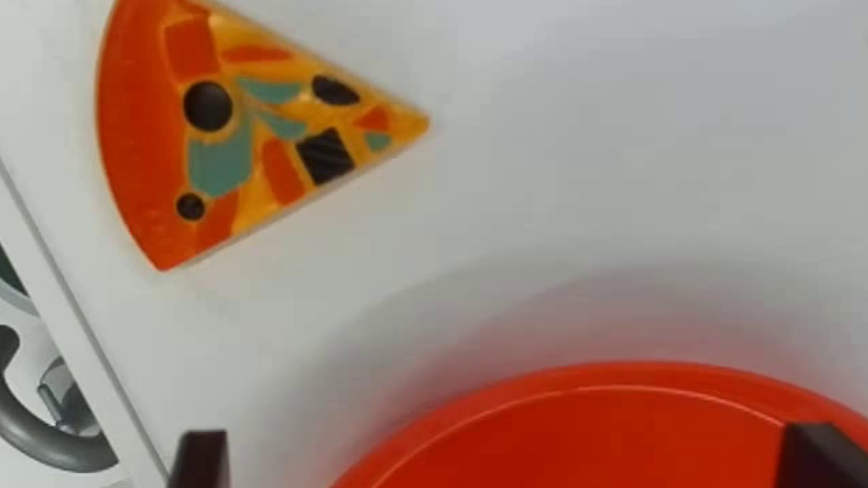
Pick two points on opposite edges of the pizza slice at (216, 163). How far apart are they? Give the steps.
Real size ≈ 6.0 cm
Edges: (159, 269), (283, 40)
Size in the image = √((283 − 159)² + (269 − 40)²) = 260 px
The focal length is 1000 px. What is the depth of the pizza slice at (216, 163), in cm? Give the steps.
Distance from the camera = focal length × real size ÷ size in the image = 1000 × 6.0 ÷ 260 = 23.1 cm
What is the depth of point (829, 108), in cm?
21.7
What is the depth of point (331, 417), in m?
0.25
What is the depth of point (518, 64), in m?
0.22
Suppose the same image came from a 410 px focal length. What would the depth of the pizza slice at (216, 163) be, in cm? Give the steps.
Distance from the camera = focal length × real size ÷ size in the image = 410 × 6.0 ÷ 260 = 9.5 cm
